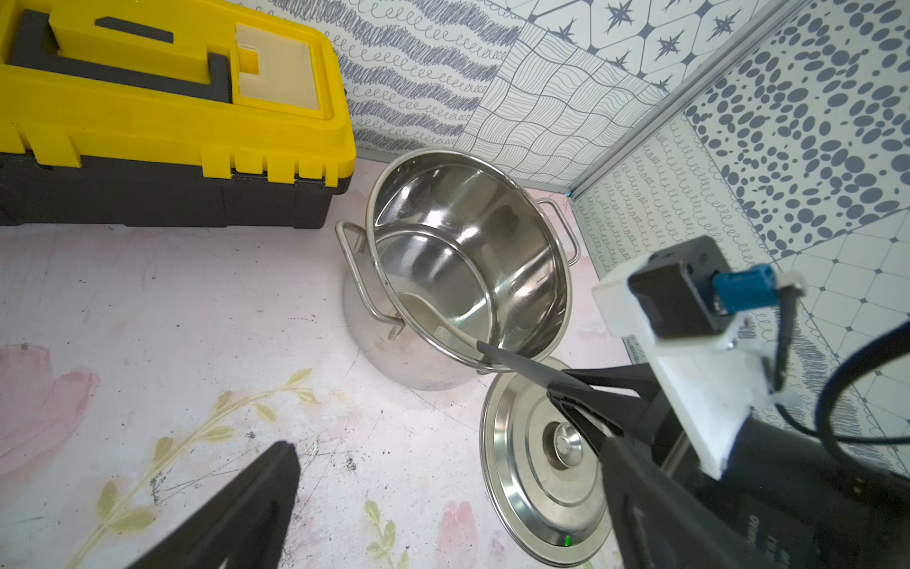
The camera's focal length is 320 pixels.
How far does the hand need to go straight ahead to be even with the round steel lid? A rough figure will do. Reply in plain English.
Around 23 cm forward.
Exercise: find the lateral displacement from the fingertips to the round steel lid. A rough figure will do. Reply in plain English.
Roughly 13 cm to the right for the round steel lid.
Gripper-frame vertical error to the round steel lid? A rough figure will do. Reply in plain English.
Around 34 cm down, I think.
